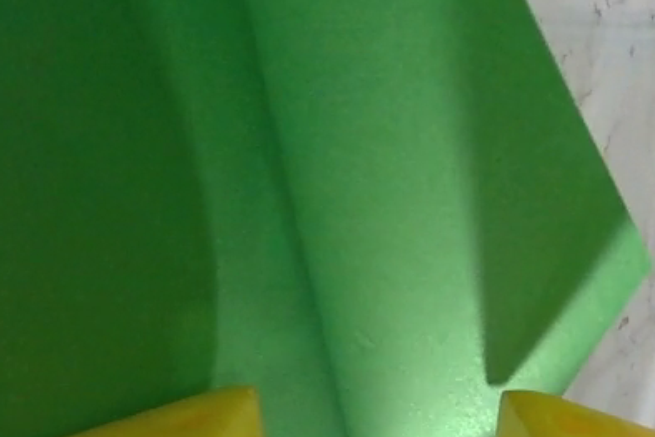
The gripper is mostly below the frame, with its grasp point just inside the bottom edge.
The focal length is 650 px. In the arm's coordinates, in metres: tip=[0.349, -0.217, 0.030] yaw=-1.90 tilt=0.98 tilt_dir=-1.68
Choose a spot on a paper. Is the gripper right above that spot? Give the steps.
Paper: pixel (344, 241)
Where the gripper would land: (287, 381)
Gap right in the image ≈ 0.012 m
Gap up in the image ≈ 0.021 m
Image right, in the arm's axes = (cos(yaw), sin(yaw)) = (cos(-1.90), sin(-1.90)) = (-0.323, -0.946)
Image up, in the arm's axes = (-sin(yaw), cos(yaw)) = (0.946, -0.323)
Move = gap right * image right + gap up * image up = 0.012 * (-0.323, -0.946) + 0.021 * (0.946, -0.323) = (0.016, -0.018) m
Target = tip + move = (0.349, -0.217) + (0.016, -0.018) = (0.365, -0.235) m
Length of the move = sqrt(0.016^2 + (-0.018)^2) = 0.024 m
Lined up (within 0.02 m)? 0.024 >= 0.02, so no
